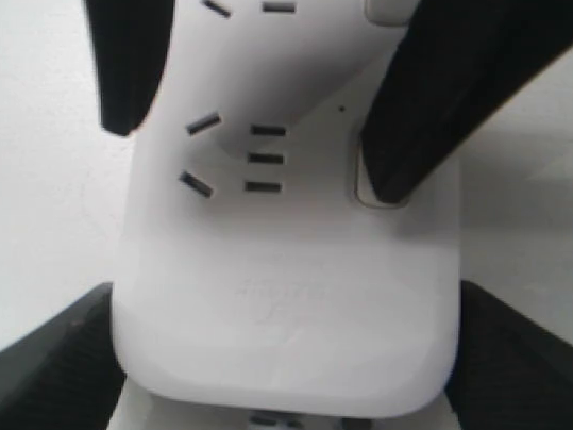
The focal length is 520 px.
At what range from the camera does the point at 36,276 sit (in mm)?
139

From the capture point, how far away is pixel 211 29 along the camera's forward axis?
0.357 ft

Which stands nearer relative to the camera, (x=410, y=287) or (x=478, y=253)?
(x=410, y=287)

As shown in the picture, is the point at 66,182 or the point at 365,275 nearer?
the point at 365,275

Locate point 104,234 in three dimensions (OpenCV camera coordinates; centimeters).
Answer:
(-4.9, 0.5, 14.0)

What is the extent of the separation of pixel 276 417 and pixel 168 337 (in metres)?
0.031

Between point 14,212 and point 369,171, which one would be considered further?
point 14,212

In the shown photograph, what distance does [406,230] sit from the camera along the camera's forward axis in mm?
104

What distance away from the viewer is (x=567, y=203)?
0.456 feet

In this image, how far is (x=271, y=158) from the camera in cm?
10.5

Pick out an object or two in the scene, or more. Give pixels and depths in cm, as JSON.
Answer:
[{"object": "switch", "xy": [365, 195], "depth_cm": 10.2}, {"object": "strip", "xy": [283, 321], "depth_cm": 9.9}]

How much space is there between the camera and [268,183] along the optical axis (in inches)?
4.08

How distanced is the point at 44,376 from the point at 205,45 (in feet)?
0.226

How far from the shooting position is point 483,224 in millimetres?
139

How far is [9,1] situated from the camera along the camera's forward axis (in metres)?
0.156

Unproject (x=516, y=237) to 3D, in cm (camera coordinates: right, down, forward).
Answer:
(6.0, 0.6, 13.8)

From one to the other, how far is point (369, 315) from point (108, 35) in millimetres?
65
